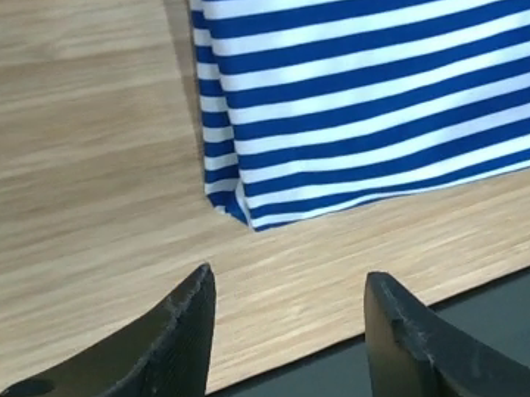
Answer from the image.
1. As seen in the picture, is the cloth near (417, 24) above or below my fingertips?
above
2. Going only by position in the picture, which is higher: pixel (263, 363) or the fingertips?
the fingertips
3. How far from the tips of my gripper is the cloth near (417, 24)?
8.8 cm
